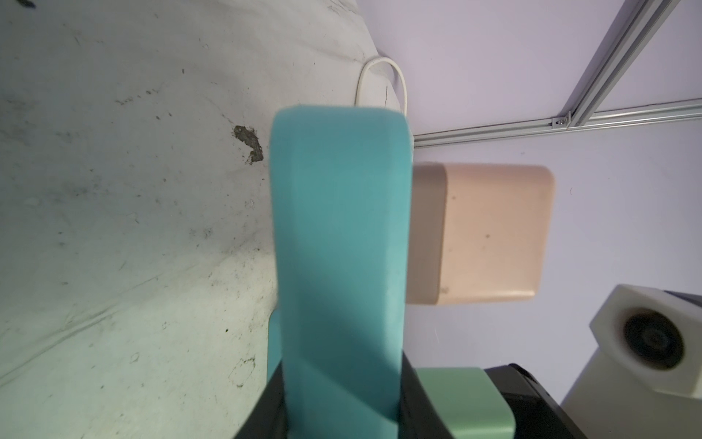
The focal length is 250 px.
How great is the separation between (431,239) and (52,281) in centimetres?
15.6

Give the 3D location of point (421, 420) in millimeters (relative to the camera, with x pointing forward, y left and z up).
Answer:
(60, -19, -47)

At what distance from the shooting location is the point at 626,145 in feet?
1.946

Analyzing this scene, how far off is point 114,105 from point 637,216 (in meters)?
0.916

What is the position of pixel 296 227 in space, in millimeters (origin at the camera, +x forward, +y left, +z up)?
(54, 11, -2)

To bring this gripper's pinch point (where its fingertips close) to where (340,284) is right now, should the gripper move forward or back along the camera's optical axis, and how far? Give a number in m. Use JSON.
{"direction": "back", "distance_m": 0.037}

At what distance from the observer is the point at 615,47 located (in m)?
0.422

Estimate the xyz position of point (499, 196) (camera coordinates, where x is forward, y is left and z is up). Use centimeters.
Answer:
(7.0, -4.4, 0.5)

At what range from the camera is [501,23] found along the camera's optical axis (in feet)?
1.356

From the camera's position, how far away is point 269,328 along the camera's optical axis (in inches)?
8.60

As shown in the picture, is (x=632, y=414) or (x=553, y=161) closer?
(x=632, y=414)

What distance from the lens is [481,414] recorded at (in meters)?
0.094

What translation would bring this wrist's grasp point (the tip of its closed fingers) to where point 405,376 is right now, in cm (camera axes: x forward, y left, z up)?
(-2.1, -1.9, 0.6)

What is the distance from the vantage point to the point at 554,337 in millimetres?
603

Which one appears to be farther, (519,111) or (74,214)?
(519,111)

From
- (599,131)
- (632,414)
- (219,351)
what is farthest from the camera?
(599,131)

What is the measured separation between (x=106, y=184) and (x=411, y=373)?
0.515 ft

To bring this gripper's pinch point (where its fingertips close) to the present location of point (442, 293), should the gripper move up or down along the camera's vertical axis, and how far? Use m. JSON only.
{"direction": "up", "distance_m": 0.029}

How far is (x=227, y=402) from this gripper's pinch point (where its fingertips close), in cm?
14.8

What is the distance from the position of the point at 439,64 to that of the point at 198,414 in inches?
24.16

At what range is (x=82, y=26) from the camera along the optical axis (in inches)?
4.42

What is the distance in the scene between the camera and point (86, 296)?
0.378 ft

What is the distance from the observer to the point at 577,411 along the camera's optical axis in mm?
130

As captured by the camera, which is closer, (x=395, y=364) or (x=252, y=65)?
(x=395, y=364)

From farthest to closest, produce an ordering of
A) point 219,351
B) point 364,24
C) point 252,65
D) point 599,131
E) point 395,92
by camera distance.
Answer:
point 599,131 > point 395,92 > point 364,24 > point 252,65 > point 219,351

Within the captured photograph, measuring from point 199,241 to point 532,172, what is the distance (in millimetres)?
178
